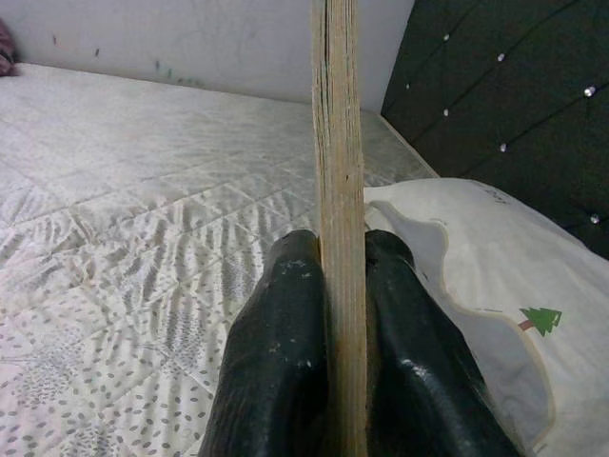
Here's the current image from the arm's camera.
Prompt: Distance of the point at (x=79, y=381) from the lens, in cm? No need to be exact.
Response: ~44 cm

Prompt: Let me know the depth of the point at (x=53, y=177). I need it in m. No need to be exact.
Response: ~0.76 m

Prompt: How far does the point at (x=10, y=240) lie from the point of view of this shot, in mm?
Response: ~600 mm

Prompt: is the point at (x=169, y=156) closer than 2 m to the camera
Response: Yep

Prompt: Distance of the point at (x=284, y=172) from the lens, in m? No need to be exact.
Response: ~0.97 m

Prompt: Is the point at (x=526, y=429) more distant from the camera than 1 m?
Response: Nope

